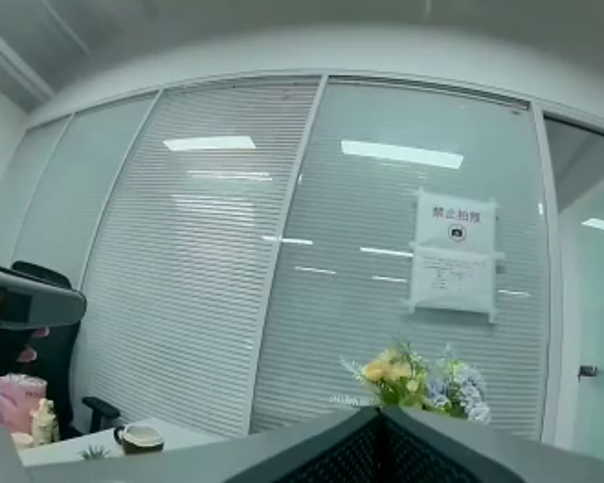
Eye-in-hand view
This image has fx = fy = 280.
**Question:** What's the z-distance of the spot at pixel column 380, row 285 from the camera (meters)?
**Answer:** It's 0.939 meters away.

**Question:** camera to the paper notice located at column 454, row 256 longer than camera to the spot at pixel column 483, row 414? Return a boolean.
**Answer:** True

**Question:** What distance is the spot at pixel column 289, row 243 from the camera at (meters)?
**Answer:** Roughly 1.092 meters.

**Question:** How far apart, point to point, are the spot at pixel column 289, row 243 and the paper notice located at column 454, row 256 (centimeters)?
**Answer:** It comes to 62.2 centimeters.

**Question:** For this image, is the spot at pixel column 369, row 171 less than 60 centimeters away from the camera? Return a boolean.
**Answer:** False

